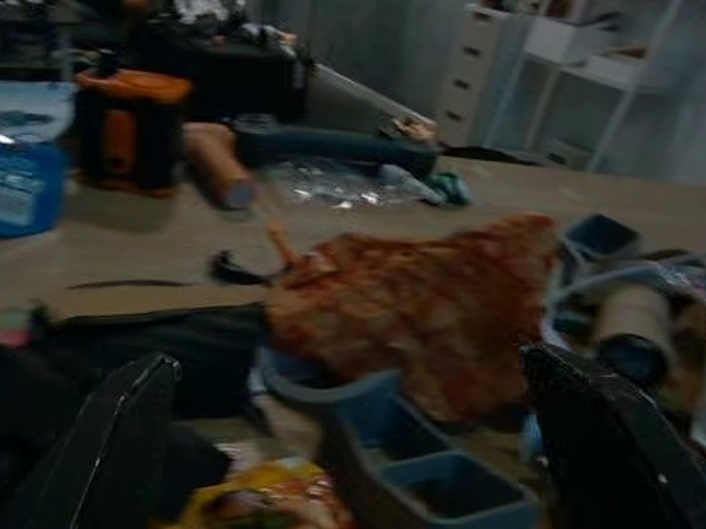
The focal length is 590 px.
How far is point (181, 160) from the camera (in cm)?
49.5
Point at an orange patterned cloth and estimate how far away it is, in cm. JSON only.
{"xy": [442, 310], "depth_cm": 29.7}
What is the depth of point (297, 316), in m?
0.304
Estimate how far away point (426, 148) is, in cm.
59.6
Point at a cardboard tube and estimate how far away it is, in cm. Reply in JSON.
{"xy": [208, 141], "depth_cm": 52.3}
